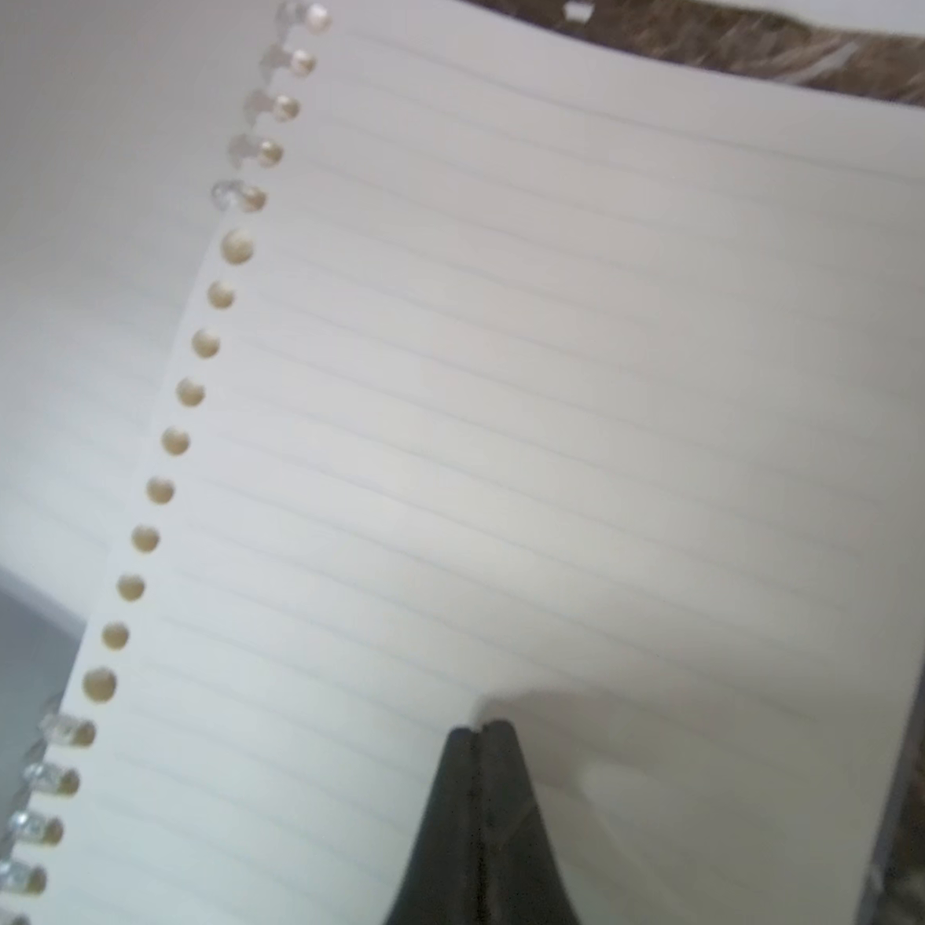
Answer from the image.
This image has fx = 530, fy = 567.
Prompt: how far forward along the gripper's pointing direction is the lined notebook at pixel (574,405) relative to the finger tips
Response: 3.3 centimeters.

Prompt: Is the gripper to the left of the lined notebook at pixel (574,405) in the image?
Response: Yes.

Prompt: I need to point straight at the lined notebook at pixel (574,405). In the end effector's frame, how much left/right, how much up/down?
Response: Right: 1.7 centimeters; up: 5.0 centimeters.

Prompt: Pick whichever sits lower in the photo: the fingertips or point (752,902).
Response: Point (752,902).

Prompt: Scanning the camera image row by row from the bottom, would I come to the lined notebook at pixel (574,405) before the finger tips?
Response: No.

